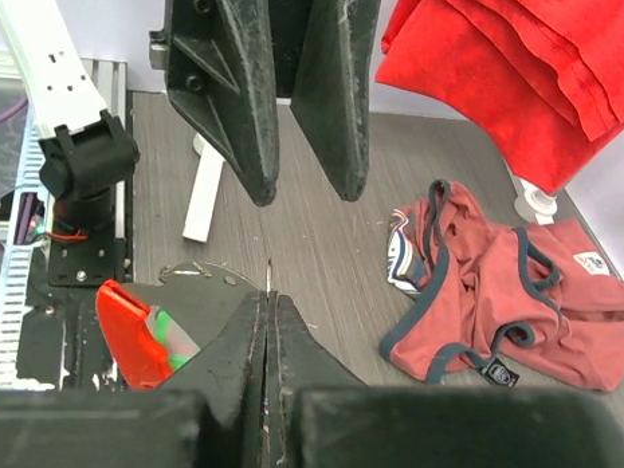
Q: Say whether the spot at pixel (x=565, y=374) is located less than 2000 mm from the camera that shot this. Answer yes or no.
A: Yes
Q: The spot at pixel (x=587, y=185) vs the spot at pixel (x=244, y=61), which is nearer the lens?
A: The spot at pixel (x=244, y=61)
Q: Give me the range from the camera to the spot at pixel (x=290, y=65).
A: 217 mm
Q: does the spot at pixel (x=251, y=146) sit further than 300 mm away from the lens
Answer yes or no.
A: No
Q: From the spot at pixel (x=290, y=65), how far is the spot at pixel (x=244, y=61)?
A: 57 mm
